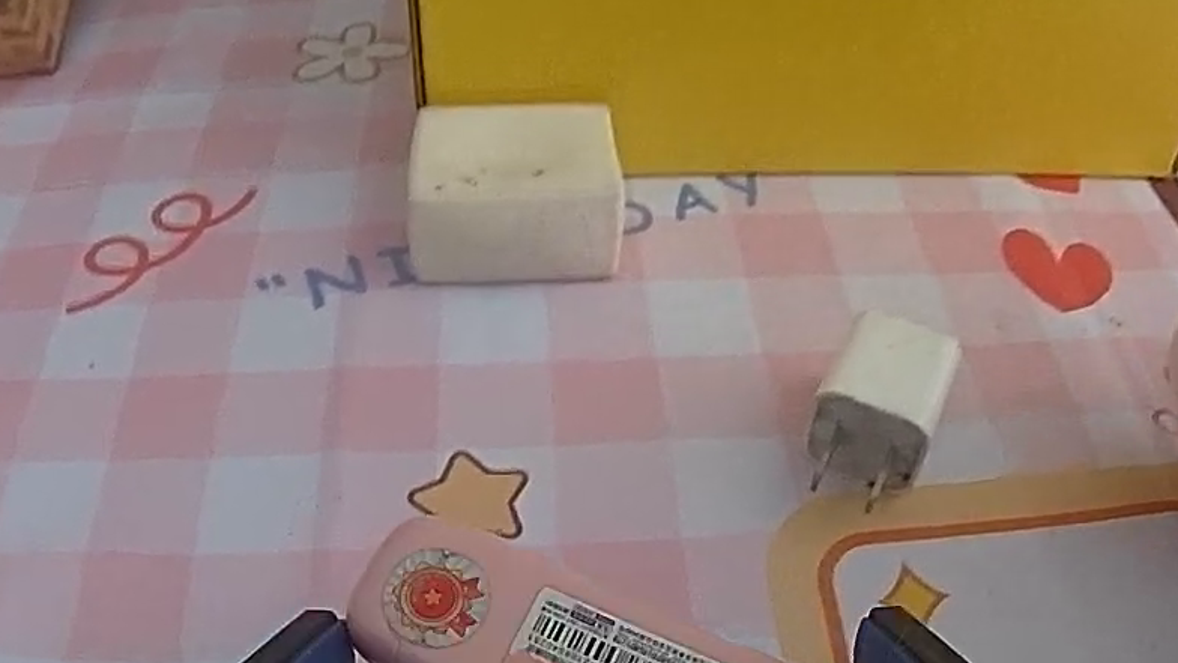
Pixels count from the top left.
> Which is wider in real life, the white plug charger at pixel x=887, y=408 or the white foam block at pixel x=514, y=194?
The white foam block.
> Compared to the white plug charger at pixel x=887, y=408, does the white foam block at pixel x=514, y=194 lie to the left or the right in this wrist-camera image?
Left.
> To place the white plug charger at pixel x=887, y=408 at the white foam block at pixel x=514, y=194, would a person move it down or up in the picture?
Up.
